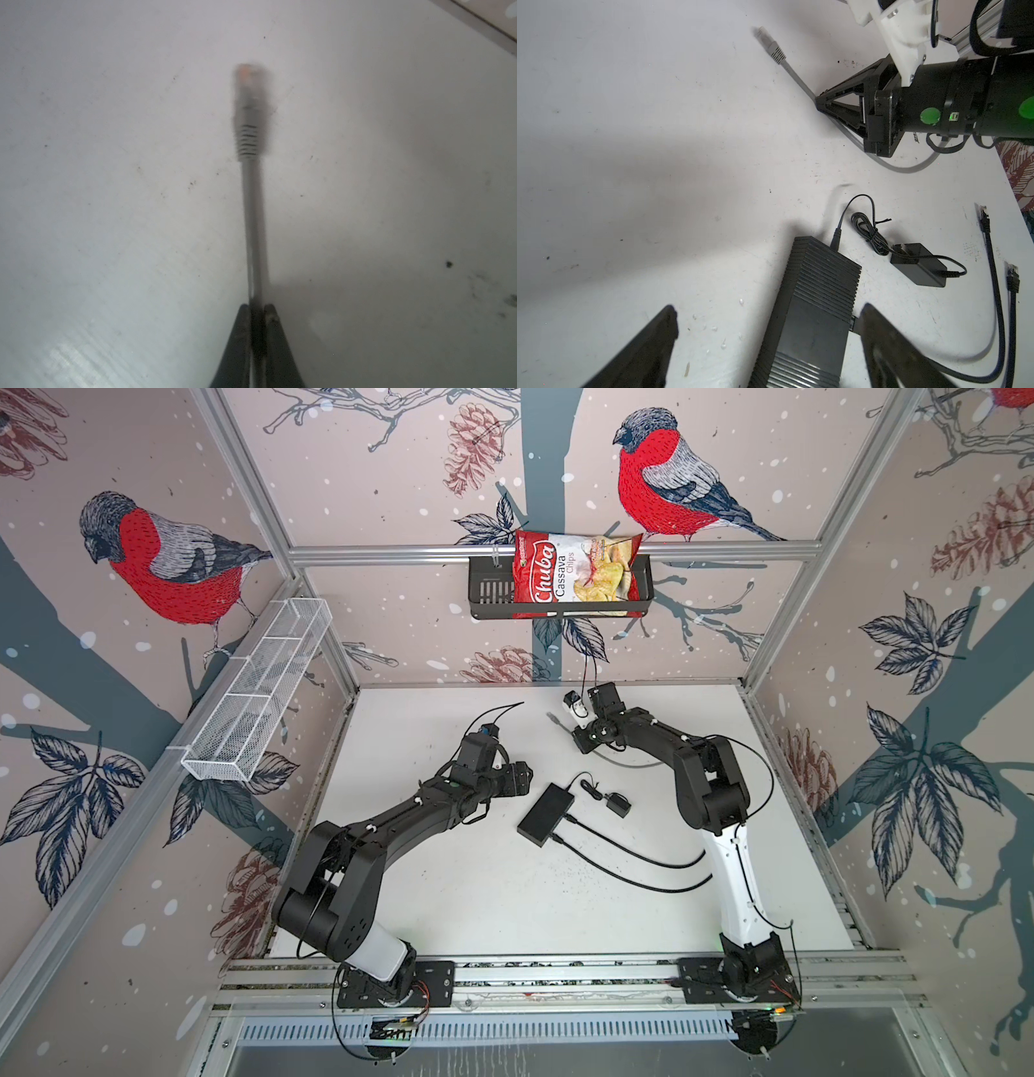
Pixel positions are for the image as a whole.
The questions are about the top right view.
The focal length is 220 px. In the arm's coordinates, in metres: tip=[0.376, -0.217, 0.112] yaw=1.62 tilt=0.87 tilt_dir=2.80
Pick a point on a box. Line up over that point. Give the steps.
Box: at (818, 302)
Going straight down, the gripper lands at: (714, 292)
Gap right in the picture ≈ 0.083 m
Gap up in the picture ≈ -0.009 m
Picture right, in the arm's axes = (cos(yaw), sin(yaw)) = (cos(1.62), sin(1.62)) = (-0.049, 0.999)
Picture up, in the arm's axes = (-sin(yaw), cos(yaw)) = (-0.999, -0.049)
Move = gap right × picture right + gap up × picture up = 0.083 × (-0.049, 0.999) + (-0.009) × (-0.999, -0.049) = (0.005, 0.083) m
New position = tip + move = (0.376, -0.217) + (0.005, 0.083) = (0.381, -0.134) m
Distance to move = √(0.005² + 0.083²) = 0.083 m
Already lined up (within 0.02 m)? 0.083 ≥ 0.02, so no
